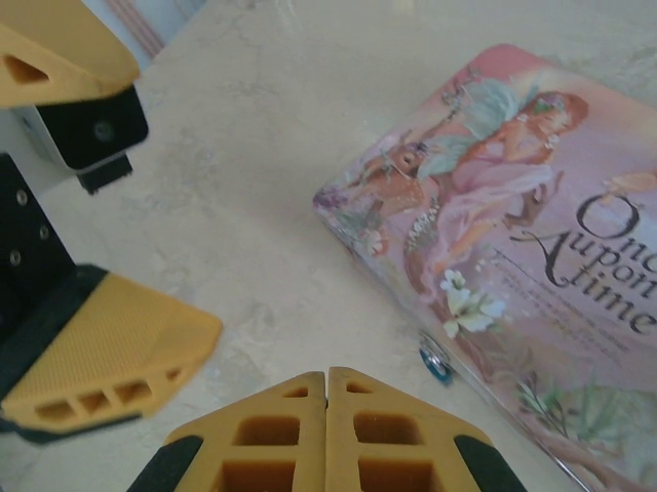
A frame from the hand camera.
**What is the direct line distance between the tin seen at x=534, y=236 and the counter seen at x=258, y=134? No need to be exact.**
31 cm.

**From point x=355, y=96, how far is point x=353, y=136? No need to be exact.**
5 cm.

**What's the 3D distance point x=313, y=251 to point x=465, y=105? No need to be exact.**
17 cm.

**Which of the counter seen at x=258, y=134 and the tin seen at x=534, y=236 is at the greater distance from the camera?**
The counter.

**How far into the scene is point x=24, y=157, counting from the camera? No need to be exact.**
15 cm.

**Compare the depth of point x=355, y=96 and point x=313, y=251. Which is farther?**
Point x=355, y=96.

